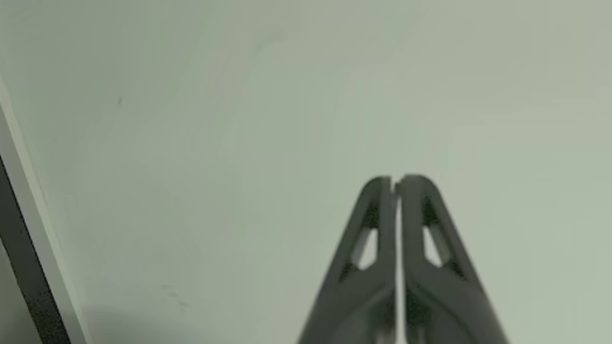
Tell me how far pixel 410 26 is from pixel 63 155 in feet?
1.426

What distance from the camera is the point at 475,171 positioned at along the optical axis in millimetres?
643

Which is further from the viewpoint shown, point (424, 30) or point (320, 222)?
point (320, 222)

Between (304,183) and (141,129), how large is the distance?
0.640 ft

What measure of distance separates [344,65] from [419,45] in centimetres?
8.2

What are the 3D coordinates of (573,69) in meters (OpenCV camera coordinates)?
(0.283, -0.109, 0.565)

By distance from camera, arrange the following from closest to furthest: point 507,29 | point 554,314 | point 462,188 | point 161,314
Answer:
point 507,29 → point 462,188 → point 554,314 → point 161,314

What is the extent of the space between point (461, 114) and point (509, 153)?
0.250ft

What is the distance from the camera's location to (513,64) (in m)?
0.572

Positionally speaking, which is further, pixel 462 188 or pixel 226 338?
pixel 226 338

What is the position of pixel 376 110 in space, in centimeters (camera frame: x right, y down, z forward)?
(7.9, -6.8, 62.1)

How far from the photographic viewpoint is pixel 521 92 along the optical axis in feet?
1.924

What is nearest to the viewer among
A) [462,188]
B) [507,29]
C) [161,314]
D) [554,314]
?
[507,29]

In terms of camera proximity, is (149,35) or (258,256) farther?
(258,256)

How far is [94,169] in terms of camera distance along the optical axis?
714 millimetres

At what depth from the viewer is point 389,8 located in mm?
561

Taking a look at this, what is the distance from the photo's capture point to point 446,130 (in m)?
0.622

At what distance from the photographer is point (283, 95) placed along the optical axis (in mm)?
628

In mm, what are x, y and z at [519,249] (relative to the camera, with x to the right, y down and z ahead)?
(270, 98, 692)

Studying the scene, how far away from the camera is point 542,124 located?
602 mm

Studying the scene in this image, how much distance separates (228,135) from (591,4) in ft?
1.360

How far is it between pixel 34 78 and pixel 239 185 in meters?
0.252

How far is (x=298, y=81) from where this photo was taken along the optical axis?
2.022ft
